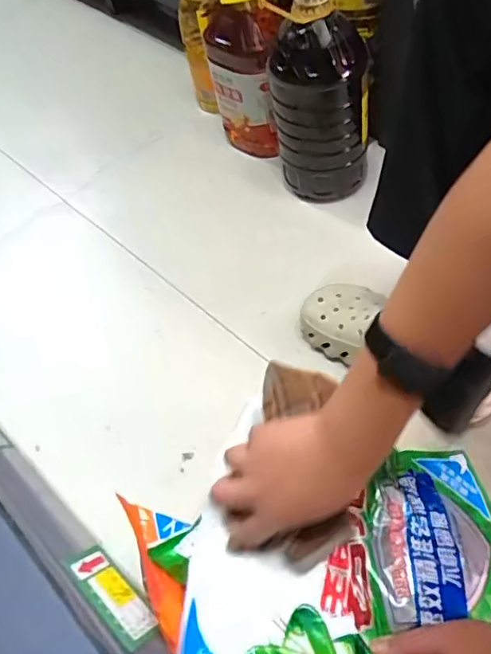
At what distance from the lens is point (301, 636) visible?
440 mm

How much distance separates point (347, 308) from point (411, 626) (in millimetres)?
389

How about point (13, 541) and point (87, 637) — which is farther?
point (13, 541)

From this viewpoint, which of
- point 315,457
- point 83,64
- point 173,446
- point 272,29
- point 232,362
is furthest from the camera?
point 83,64

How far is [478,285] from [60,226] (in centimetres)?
76.7

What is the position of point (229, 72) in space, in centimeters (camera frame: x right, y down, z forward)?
(-2.6, -42.5, 87.5)

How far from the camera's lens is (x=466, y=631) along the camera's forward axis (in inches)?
16.09

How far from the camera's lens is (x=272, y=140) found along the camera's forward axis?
97.5 cm

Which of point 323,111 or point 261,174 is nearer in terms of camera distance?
point 323,111

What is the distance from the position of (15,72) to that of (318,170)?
3.410 ft

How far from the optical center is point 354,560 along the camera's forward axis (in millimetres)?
459

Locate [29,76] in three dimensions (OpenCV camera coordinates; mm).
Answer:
(-559, -666, 1456)

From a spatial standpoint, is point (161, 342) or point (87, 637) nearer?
point (87, 637)

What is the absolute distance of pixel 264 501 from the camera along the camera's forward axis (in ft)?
1.418

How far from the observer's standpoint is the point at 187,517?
68.0 cm

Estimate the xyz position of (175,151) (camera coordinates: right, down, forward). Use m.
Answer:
(-0.131, -0.343, 1.049)

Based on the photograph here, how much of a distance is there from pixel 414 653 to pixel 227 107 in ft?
2.788

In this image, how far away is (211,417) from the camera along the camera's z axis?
0.738m

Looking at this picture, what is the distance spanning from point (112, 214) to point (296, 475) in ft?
2.148

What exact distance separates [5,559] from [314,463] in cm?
28.0

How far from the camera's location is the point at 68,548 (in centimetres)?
51.6

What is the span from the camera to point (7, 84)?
1451mm

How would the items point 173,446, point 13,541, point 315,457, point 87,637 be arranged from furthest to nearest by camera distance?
1. point 173,446
2. point 13,541
3. point 87,637
4. point 315,457
